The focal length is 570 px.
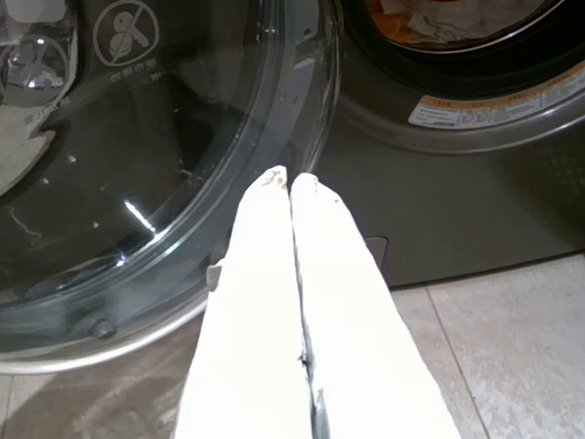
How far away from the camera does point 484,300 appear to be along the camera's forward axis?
3.101 feet

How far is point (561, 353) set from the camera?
88.2 cm

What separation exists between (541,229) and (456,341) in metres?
0.22

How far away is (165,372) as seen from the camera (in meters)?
0.84

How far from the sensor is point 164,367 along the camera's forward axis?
84.6 cm

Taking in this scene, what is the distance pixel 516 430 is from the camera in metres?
0.80

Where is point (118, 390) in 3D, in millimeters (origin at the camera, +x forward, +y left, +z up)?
(819, 258, -251)

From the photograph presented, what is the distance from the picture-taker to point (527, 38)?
0.79 metres

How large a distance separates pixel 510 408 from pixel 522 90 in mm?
430

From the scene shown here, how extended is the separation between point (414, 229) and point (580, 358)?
0.31 meters

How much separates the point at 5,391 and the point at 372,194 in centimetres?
60.8

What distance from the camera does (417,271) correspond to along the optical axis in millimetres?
919

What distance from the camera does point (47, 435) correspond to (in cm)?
77.0

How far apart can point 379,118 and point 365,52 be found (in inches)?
3.42

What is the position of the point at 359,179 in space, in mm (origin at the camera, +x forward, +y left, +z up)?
(753, -83, 52)

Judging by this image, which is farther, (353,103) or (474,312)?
(474,312)

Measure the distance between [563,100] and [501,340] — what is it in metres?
0.36

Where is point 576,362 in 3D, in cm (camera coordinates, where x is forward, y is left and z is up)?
(87.1, -40.9, -20.8)

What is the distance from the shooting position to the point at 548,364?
0.87m
